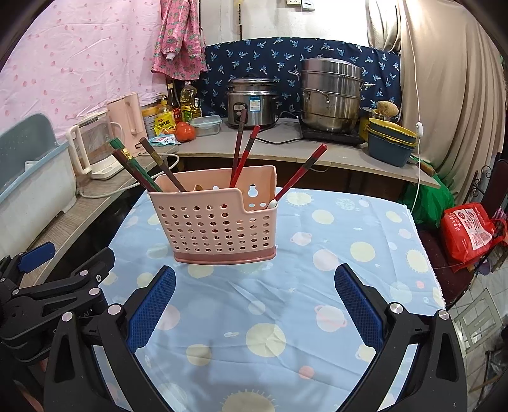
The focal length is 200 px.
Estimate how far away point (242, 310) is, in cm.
25.9
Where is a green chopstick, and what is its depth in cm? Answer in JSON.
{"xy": [115, 143], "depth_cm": 19.5}
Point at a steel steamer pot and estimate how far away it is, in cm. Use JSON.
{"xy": [332, 83], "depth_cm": 59.9}
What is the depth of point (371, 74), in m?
0.75
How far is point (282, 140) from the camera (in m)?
0.76
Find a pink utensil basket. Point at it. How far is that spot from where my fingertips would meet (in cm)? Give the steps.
Where the fingertips would meet: pixel (257, 267), depth ≈ 12.9 cm
Pink utensil basket: pixel (221, 225), depth ≈ 27.9 cm
Forward = object depth - fingertip depth = 27.9 - 12.9 = 15.0 cm
Right of the fingertips ≈ -5.0 cm
Down from the fingertips ≈ -1.9 cm
Total distance = √(forward² + right² + down²) = √(15.0² + (-5.0)² + (-1.9)²) = 15.9 cm
